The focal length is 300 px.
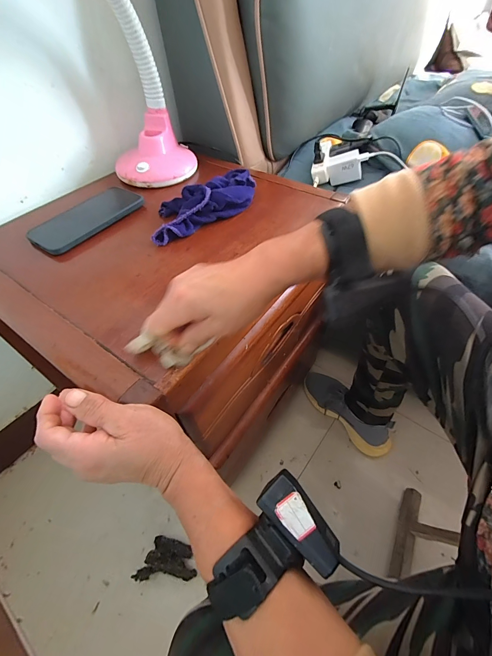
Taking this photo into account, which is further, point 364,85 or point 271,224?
point 364,85

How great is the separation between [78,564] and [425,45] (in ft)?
6.350

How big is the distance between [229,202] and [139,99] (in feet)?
1.110

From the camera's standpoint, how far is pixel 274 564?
215 millimetres

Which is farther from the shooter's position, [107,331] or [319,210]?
[319,210]

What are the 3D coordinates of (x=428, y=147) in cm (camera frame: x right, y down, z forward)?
(33.7, -33.3, 55.1)

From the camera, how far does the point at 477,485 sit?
313mm

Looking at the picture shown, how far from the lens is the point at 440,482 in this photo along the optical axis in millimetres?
665

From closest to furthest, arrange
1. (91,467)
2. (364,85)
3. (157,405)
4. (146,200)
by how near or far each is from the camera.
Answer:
(91,467), (157,405), (146,200), (364,85)

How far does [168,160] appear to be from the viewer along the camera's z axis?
53.1cm

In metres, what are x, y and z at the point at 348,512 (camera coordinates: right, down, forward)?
(0.218, 0.392, 0.636)

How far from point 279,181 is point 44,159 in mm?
404

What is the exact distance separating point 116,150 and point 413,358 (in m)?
0.646

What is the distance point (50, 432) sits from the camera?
9.28 inches

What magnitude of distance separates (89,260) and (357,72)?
71.2 cm

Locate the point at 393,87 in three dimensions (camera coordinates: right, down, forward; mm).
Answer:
(443, -722, 896)

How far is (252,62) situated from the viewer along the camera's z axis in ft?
1.691

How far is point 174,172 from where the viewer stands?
0.524m

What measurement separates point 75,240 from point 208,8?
1.323ft

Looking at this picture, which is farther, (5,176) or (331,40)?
(331,40)

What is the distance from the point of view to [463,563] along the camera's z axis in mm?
277

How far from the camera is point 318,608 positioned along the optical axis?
0.204 m

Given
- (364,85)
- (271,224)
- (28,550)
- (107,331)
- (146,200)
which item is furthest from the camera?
(364,85)
